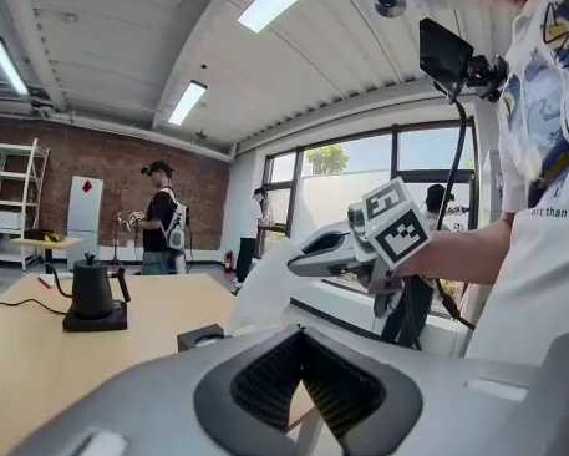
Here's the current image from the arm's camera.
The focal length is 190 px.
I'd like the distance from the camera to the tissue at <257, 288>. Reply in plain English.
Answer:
Its depth is about 0.29 m.
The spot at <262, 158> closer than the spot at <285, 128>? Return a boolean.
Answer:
False
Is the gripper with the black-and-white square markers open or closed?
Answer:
It looks closed.
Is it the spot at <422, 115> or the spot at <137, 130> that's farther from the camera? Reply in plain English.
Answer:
The spot at <137, 130> sits farther back.
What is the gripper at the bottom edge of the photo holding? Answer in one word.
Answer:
Nothing
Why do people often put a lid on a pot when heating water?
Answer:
A lid keeps the heat in, so the water boils sooner.
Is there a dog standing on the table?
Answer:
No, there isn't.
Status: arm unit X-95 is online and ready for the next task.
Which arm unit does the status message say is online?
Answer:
Unit X-95
